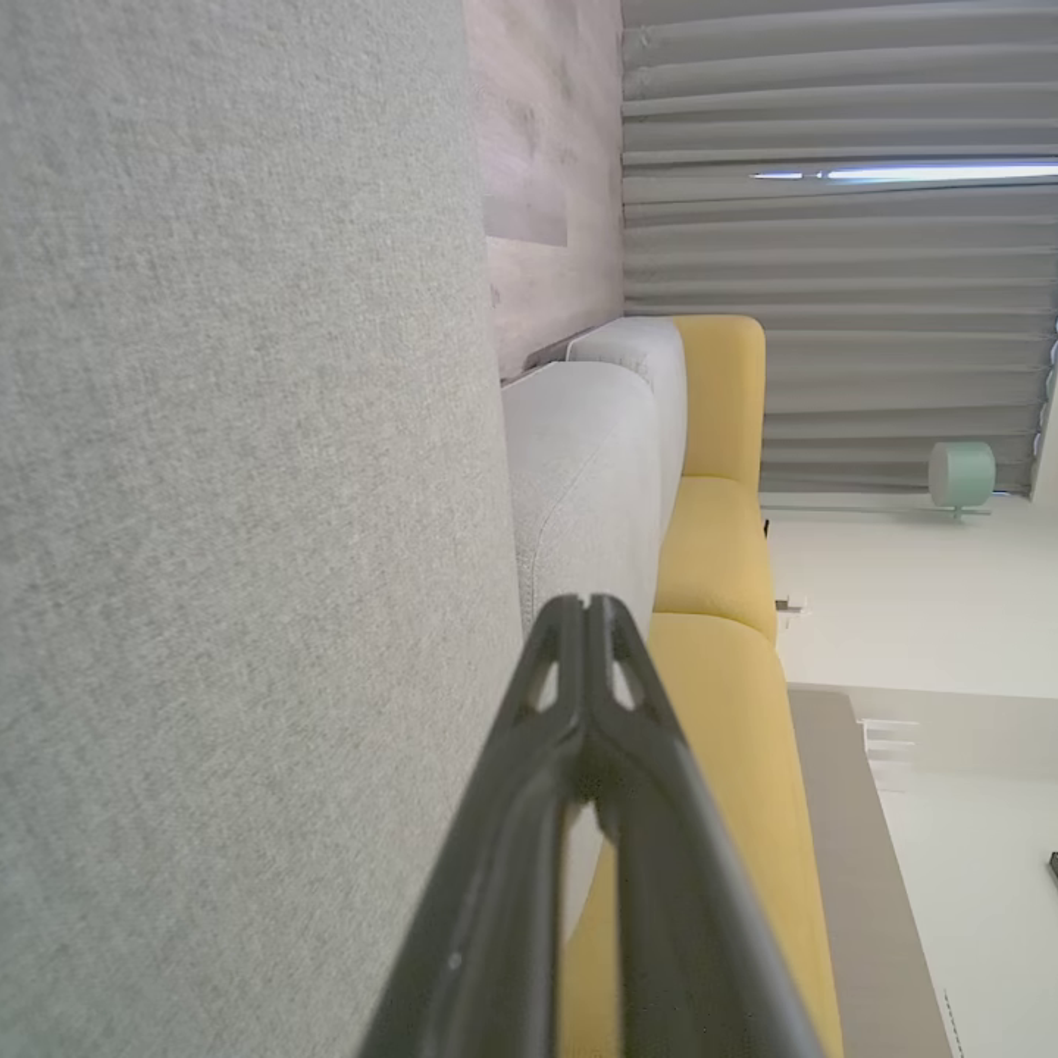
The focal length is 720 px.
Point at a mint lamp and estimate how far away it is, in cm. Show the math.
Location: (961, 473)
Edges: (961, 441), (961, 516)
Apparent size = 516 − 441 = 75 px
Physical size ≈ 32.0 cm
Distance from the camera = focal length × physical size ÷ apparent size = 720 × 32.0 ÷ 75 = 307.2 cm
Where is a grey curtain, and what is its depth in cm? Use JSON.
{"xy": [844, 294], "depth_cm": 332.4}
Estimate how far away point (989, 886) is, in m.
1.656
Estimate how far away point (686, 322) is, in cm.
272.7
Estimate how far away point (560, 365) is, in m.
1.454
